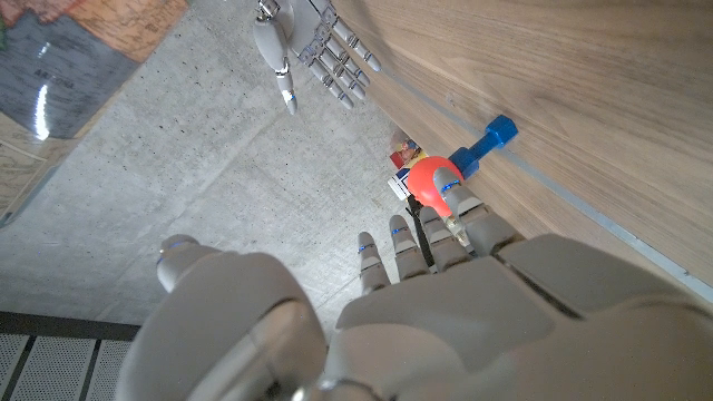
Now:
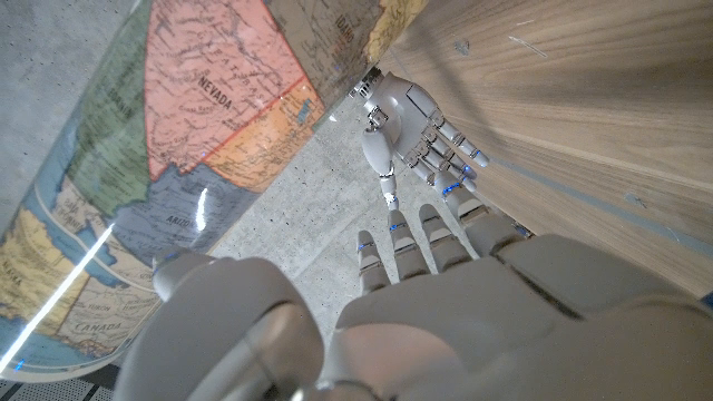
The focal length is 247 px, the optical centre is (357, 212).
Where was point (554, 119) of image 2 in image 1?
[407, 31]
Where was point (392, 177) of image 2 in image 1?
[288, 75]
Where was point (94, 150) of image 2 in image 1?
out of view
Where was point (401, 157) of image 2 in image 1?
[296, 54]
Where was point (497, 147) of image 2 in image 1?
[383, 57]
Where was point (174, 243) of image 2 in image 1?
[50, 102]
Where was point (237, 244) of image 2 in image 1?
[119, 155]
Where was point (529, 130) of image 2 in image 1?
[397, 40]
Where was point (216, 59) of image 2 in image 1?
out of view
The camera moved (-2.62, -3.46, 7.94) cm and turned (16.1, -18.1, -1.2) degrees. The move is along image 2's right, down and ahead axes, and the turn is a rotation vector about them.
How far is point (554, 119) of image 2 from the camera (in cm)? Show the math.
Match in image 1: (407, 31)
Lens distortion: small, but non-square pixels can throw off triangulation
Depth by eye ~ 24.9 cm
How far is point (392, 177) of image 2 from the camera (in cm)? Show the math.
Match in image 1: (288, 75)
Lens distortion: small, but non-square pixels can throw off triangulation
Depth by eye ~ 36.2 cm
